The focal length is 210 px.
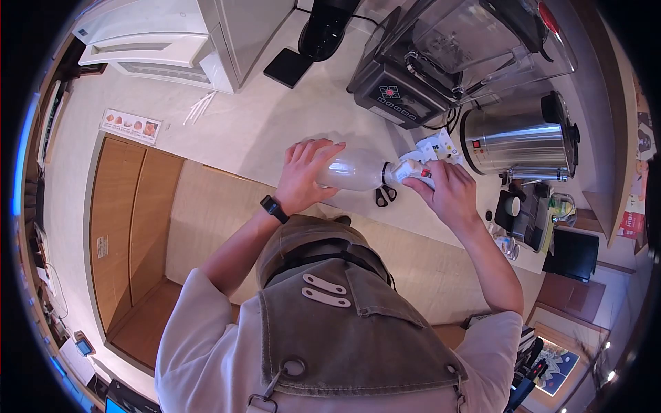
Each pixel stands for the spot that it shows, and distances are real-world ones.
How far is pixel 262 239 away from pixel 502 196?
3.117ft

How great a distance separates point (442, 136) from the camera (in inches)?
19.14

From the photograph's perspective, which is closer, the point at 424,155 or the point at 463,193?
the point at 463,193

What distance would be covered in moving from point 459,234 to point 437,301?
2.02m

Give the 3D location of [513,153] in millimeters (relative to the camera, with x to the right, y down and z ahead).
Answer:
(547, -172, 482)

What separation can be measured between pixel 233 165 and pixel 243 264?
0.25m

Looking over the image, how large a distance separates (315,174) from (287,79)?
0.957ft

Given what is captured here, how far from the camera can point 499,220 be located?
75.4 cm

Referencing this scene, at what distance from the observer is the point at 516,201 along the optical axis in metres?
0.69

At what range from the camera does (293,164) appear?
396 mm

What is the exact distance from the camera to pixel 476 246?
30.6 cm

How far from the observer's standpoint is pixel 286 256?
41.1cm

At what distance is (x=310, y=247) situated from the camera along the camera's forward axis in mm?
427

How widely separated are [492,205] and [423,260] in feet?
3.68

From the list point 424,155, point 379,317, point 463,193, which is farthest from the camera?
point 424,155

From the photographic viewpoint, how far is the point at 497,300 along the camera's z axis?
284 millimetres

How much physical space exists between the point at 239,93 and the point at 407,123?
0.44 meters

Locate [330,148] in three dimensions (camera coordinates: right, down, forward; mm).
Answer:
(-16, -108, 375)

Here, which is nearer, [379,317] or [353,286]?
[379,317]

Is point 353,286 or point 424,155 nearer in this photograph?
point 353,286

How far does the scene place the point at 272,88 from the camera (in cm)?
45.5

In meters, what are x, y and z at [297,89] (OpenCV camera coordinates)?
(-0.106, -0.303, 0.474)

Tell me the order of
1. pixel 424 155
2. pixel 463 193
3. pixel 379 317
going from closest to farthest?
pixel 379 317 → pixel 463 193 → pixel 424 155
